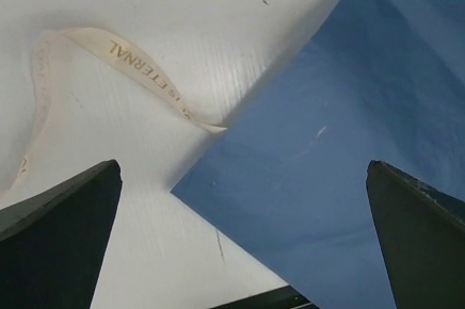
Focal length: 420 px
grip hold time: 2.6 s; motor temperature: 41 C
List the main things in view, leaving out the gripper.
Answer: cream ribbon, blue sheet, white surface, black object
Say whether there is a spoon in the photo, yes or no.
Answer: no
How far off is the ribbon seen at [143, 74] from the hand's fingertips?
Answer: 22.9 cm
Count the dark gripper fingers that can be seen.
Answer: 2
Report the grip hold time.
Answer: 2.6 s
